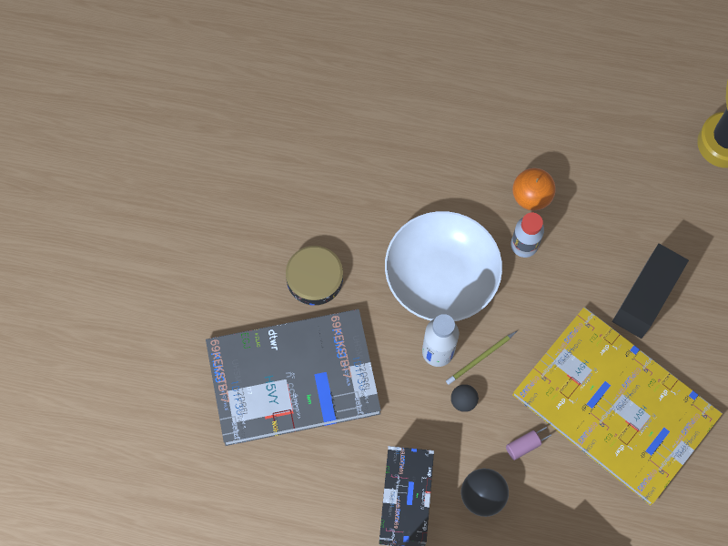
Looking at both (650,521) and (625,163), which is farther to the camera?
(625,163)

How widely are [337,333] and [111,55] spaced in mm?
591

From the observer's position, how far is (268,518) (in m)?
1.846

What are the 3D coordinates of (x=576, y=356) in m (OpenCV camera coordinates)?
(0.310, 0.122, 1.906)

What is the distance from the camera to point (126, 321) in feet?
6.357

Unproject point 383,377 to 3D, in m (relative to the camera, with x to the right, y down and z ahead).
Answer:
(0.029, 0.153, 1.912)

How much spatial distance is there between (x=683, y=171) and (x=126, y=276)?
86.9 cm

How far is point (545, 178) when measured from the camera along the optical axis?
76.89 inches

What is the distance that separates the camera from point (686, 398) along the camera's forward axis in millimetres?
1887

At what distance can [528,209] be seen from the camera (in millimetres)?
1976

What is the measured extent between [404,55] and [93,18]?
0.505 metres

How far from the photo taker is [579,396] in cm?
188.7

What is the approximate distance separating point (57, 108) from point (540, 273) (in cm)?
79.5

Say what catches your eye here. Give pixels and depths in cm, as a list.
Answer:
- ball [484,492]: 179.2 cm
- charger [524,444]: 185.4 cm

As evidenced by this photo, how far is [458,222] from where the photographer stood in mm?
1962

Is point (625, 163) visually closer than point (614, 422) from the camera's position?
No

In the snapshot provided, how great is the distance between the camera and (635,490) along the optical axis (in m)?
1.844
